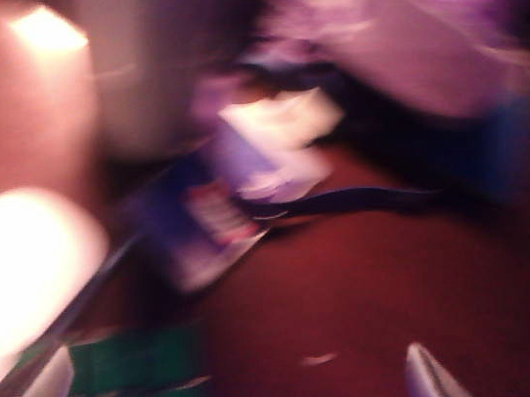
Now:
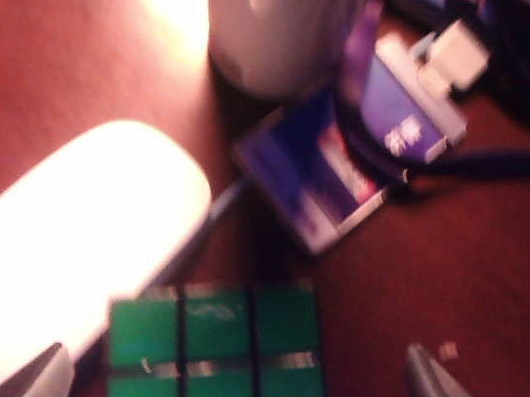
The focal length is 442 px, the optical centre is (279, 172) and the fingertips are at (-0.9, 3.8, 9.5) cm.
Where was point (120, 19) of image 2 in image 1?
[14, 101]
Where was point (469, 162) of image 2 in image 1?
[328, 200]
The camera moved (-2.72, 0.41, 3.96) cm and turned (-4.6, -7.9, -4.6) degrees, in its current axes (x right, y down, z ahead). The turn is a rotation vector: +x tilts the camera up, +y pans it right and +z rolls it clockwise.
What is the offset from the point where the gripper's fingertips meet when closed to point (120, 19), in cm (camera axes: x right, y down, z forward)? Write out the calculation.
In image 1: (14, 101)
Lens distortion: small
Without the rotation = (14, 101) rotated by (4.6, 7.9, 4.6) degrees = (95, 52)
Shift in y = 52 - 19 = 33 px
Pixels from centre = 52 - 172 = -120 px
Depth = (focal length * move down - pixels from centre * move ahead) / shift = (442 * 0.41 - (-120) * 3.96) / 33 = (181.22 - (-475.2)) / 33 = 656.42 / 33 = 19.9 cm
Right of the camera = (x - centre x) * depth / focal length = (120 - 279) * 19.9 / 442 = -7.2 cm
Down from the camera = (y - centre y) * depth / focal length = (19 - 172) * 19.9 / 442 = -6.9 cm
From the fingertips = (right, down, depth) - fingertips = (-7.2, -6.9, 19.9) - (-0.9, 3.8, 9.5) = (-6.3, -10.7, 10.4) cm
If I closed now, would that point be between the fingertips? no
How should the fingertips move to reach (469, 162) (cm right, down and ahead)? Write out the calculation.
In image 1: (328, 200)
Lens distortion: small
Without the rotation = (328, 200) rotated by (4.6, 7.9, 4.6) degrees = (390, 171)
Shift in x = 390 - 469 = -79 px
Pixels from centre = 390 - 279 = 111 px
Depth = (focal length * move right - pixels from centre * move ahead) / shift = (442 * (-2.72) - 111 * 3.96) / (-79) = (-1202.24 - 439.56) / (-79) = -1641.8 / (-79) = 20.8 cm
Right of the camera = (x - centre x) * depth / focal length = (469 - 279) * 20.8 / 442 = 8.9 cm
Down from the camera = (y - centre y) * depth / focal length = (162 - 172) * 20.8 / 442 = -0.5 cm
From the fingertips = (right, down, depth) - fingertips = (8.9, -0.5, 20.8) - (-0.9, 3.8, 9.5) = (9.8, -4.3, 11.3) cm
If I closed now, would that point be between the fingertips? no
